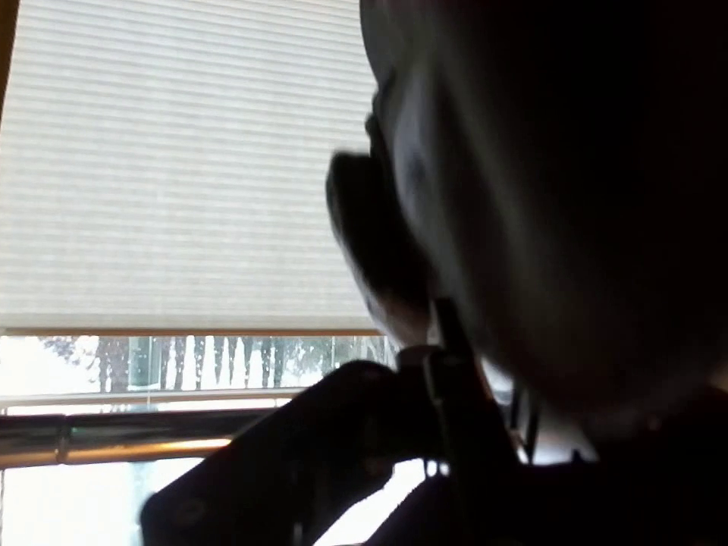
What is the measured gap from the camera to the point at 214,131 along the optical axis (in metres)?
1.105

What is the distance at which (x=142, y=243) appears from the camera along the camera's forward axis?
1060 millimetres

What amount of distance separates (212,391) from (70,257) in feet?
1.225

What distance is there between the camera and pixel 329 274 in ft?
3.862

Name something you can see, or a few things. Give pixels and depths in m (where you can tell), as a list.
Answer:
- dark robe (600, 189)
- top rail (145, 440): 0.271 m

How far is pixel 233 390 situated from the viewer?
115.4 centimetres

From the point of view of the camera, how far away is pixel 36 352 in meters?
1.033

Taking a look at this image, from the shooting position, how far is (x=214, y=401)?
1.142 meters

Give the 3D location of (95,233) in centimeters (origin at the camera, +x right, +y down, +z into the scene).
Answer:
(-49.7, -7.4, 103.4)

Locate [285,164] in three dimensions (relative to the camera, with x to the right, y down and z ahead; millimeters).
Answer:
(-162, -223, 1150)

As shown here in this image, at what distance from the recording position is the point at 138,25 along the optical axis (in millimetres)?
1060

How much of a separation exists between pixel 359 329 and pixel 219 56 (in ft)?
2.050

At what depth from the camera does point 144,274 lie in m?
1.060

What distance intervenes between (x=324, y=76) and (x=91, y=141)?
478mm

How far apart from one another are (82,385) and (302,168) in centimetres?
60.1
